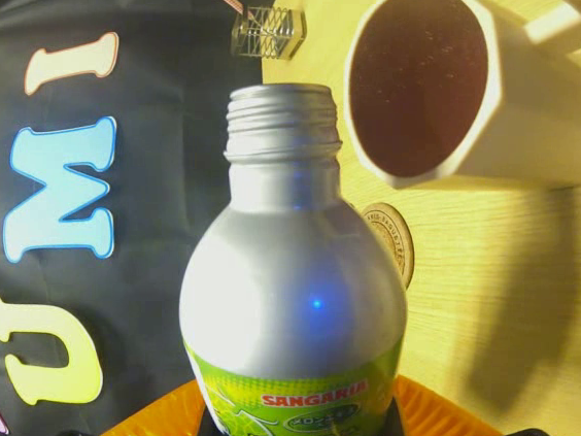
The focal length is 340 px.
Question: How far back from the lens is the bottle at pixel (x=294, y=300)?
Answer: The bottle at pixel (x=294, y=300) is at a depth of 0.071 meters.

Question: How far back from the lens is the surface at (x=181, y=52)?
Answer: The surface at (x=181, y=52) is at a depth of 0.725 meters.

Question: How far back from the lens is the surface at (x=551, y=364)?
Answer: The surface at (x=551, y=364) is at a depth of 0.133 meters.

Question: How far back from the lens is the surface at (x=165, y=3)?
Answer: The surface at (x=165, y=3) is at a depth of 0.742 meters.

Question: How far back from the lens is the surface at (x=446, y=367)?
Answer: The surface at (x=446, y=367) is at a depth of 0.217 meters.

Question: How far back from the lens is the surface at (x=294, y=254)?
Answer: The surface at (x=294, y=254) is at a depth of 0.075 meters.

